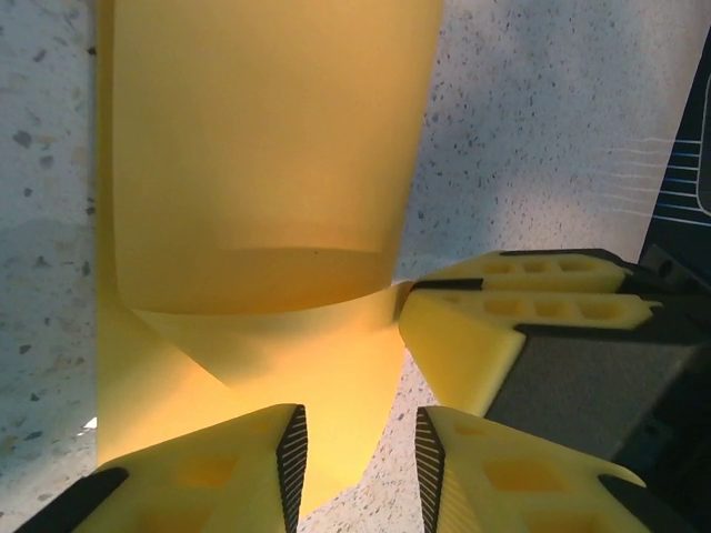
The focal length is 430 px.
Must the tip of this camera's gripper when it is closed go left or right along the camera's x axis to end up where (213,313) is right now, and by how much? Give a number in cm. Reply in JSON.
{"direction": "left", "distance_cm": 3.5}

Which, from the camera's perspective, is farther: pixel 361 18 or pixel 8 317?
pixel 361 18

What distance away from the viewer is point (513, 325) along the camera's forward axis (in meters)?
0.105

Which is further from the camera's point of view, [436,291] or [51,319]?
[436,291]

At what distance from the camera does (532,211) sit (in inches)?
9.73

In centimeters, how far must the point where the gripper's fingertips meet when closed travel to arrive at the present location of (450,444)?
2.7

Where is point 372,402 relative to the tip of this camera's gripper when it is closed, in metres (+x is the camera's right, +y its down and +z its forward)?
(0.005, 0.017, 0.070)

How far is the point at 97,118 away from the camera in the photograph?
3.04 inches

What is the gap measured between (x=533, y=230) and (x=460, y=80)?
0.127 m

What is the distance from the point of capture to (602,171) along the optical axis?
339 mm

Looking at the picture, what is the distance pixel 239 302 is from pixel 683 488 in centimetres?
12.0

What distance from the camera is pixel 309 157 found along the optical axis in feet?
0.375

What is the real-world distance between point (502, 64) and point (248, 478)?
0.598 ft

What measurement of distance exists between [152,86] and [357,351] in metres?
0.093

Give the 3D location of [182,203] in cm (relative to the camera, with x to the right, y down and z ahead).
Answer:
(-3.7, -1.3, 9.2)

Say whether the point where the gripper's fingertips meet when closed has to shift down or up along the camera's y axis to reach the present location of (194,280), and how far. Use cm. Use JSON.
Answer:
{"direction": "up", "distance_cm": 3.1}

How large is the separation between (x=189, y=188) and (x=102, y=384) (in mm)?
45

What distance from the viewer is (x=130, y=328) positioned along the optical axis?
9.1 centimetres

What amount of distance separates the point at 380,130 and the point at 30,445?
0.115 metres

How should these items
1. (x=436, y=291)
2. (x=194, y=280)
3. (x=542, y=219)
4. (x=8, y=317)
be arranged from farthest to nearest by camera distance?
(x=542, y=219) > (x=436, y=291) > (x=194, y=280) > (x=8, y=317)

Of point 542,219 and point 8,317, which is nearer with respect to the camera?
point 8,317

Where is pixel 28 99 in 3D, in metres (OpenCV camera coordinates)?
(-0.053, -0.027, 0.070)

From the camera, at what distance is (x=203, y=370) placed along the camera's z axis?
0.349 ft

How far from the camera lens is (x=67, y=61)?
72 mm

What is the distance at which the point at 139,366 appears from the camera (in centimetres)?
9.5

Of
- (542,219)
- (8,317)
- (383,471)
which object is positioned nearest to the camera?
(8,317)

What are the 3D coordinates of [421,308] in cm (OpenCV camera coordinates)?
(1.9, 1.2, 12.6)
